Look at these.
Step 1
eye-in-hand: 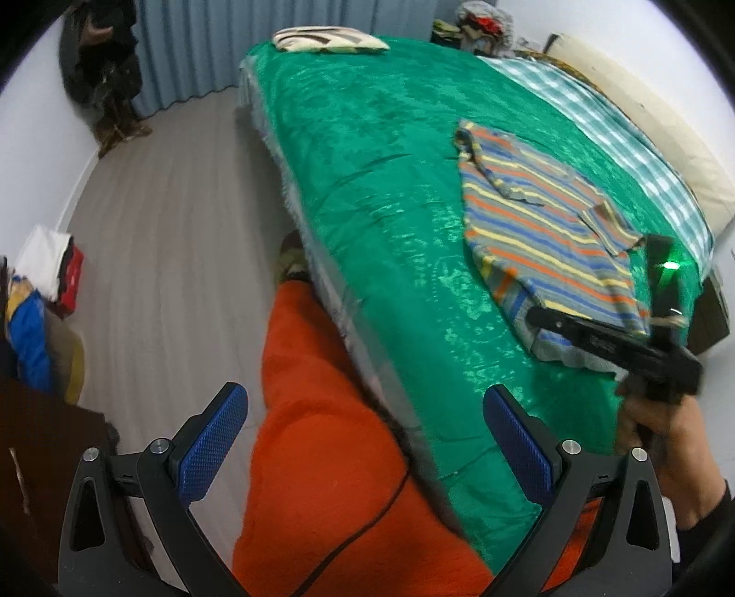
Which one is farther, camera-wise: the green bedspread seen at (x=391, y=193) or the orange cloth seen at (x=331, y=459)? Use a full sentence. In this photo, of the green bedspread seen at (x=391, y=193) and the orange cloth seen at (x=331, y=459), the more distant one is the green bedspread.
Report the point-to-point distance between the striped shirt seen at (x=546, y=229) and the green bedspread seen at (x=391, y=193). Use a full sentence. The real-world distance between the striped shirt seen at (x=546, y=229) and the green bedspread seen at (x=391, y=193) is approximately 23.9 centimeters.
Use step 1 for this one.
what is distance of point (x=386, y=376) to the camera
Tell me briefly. Point (x=386, y=376) has a depth from the camera of 29.4 centimeters.
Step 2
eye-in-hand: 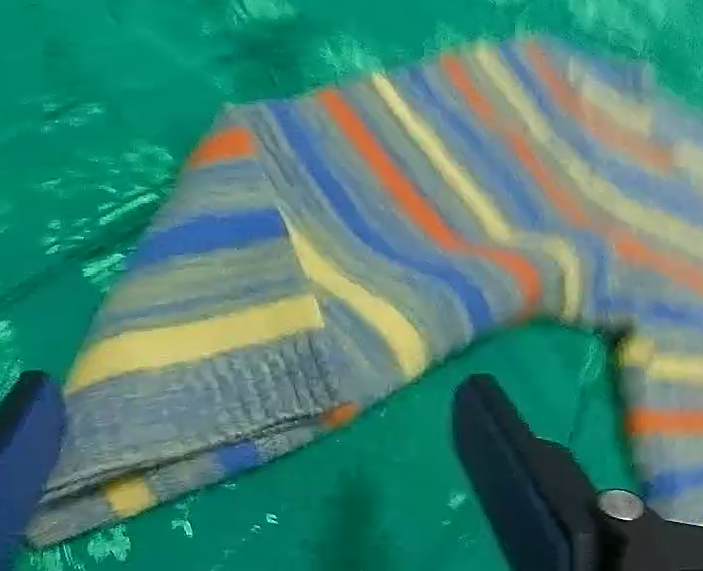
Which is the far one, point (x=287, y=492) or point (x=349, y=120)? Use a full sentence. Comparing point (x=287, y=492) with point (x=349, y=120), the object at greater depth is point (x=349, y=120).
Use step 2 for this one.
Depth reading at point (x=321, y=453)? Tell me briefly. The range from the camera to point (x=321, y=453) is 15.9 centimeters.
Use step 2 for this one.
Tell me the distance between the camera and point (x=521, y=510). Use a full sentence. From where the picture was taken, point (x=521, y=510) is about 8.9 centimeters away.
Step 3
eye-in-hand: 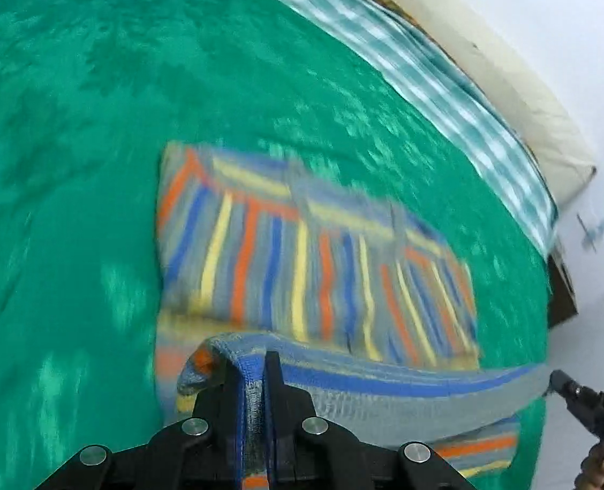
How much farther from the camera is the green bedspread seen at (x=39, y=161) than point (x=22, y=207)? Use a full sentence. The range offset of the green bedspread seen at (x=39, y=161) beyond point (x=22, y=207) is 2.6 centimeters.
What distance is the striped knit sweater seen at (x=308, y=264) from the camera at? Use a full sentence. The depth of the striped knit sweater seen at (x=308, y=264) is 27.1 centimeters.
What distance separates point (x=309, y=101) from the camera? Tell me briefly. Point (x=309, y=101) appears at a camera distance of 48.3 centimeters.
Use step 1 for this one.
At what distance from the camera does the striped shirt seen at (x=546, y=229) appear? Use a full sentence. From the lens, the striped shirt seen at (x=546, y=229) is about 34.8 centimeters away.
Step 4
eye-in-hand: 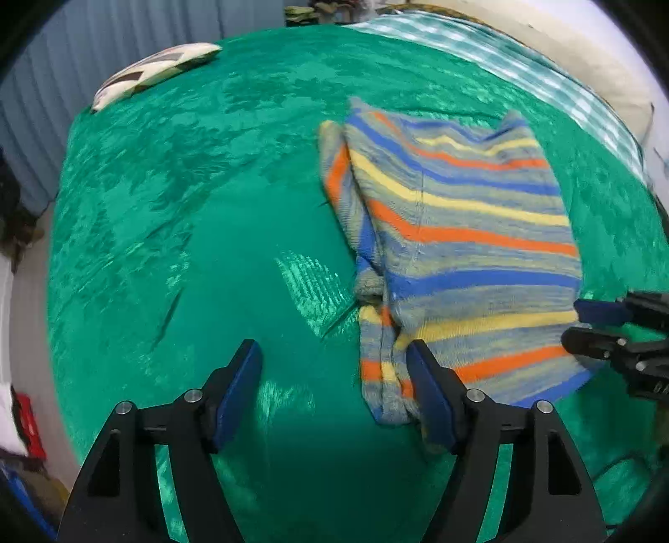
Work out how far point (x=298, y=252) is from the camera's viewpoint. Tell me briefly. Point (x=298, y=252) sits 15.2 centimeters from the camera.
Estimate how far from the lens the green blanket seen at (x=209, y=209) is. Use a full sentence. From where the picture was taken, the green blanket seen at (x=209, y=209) is about 16.9 centimeters away.
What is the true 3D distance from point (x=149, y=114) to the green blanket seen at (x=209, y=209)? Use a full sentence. The straight-line distance between point (x=149, y=114) and the green blanket seen at (x=209, y=209) is 32.6 centimeters.
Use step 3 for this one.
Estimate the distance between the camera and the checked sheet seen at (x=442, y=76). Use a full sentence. Seen from the camera, the checked sheet seen at (x=442, y=76) lies at a depth of 122.7 centimeters.
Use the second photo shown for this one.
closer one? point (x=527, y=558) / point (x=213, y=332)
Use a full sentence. Out of point (x=527, y=558) and point (x=213, y=332), closest to the camera is point (x=527, y=558).
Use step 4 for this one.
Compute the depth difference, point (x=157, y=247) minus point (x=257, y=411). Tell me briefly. The range offset of point (x=157, y=247) beyond point (x=257, y=411) is 4.4 centimeters.
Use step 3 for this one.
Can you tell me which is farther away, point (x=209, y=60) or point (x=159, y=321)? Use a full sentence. Measured from the camera, the farther of point (x=209, y=60) and point (x=159, y=321) is point (x=209, y=60).
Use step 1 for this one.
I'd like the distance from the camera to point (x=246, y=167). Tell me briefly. The camera sees point (x=246, y=167) at a depth of 99.7 centimeters.
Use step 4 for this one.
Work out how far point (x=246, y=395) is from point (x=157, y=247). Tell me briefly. The straight-line distance between point (x=246, y=395) and point (x=157, y=247) is 12.7 centimeters.
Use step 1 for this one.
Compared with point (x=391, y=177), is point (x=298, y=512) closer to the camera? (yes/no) yes
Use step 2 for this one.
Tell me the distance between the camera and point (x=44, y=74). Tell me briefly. Point (x=44, y=74) is at a depth of 16.7 centimeters.
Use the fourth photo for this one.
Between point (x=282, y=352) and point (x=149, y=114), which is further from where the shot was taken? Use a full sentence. Of point (x=149, y=114) and point (x=282, y=352), the one farther from the camera is point (x=149, y=114).
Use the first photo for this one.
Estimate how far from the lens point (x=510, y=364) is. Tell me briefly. Point (x=510, y=364) is at a depth of 24.4 centimeters.
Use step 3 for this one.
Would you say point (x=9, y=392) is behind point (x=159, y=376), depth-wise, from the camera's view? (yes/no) no
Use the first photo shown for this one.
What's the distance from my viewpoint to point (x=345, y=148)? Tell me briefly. The z-distance from the camera to point (x=345, y=148) is 37.4 centimeters.
